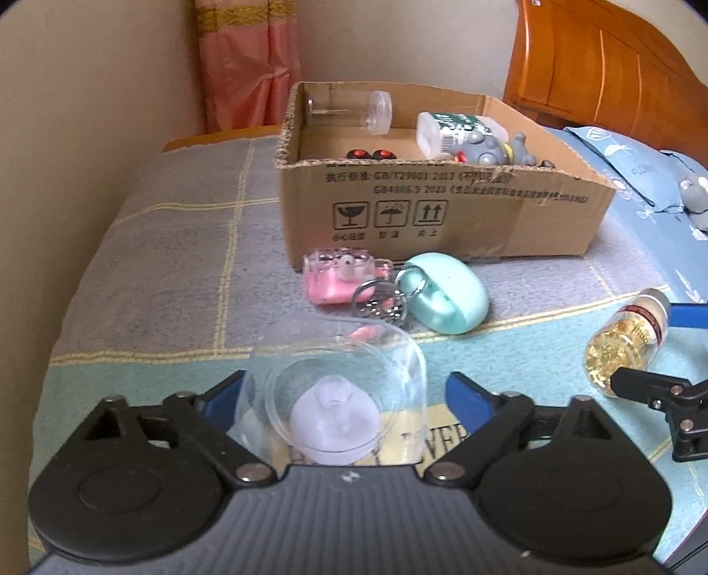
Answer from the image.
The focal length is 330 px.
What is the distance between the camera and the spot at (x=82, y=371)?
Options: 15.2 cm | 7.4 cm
15.2 cm
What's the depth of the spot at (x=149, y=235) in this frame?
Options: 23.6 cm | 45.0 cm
23.6 cm
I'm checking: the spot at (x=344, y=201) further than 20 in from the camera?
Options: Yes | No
No
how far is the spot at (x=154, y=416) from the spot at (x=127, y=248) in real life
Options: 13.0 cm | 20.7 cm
20.7 cm
